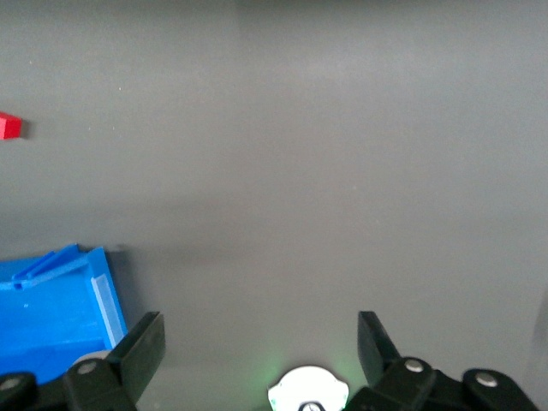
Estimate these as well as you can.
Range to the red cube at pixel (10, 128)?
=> ~0.561 meters.
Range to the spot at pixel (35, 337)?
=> ~0.684 meters.
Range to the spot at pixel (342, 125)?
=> ~0.597 meters.
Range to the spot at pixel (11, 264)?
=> ~0.633 meters.
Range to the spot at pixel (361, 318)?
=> ~0.140 meters.
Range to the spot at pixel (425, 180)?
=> ~0.633 meters.
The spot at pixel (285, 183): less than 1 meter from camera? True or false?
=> True.
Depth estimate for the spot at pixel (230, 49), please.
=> ~0.552 meters.
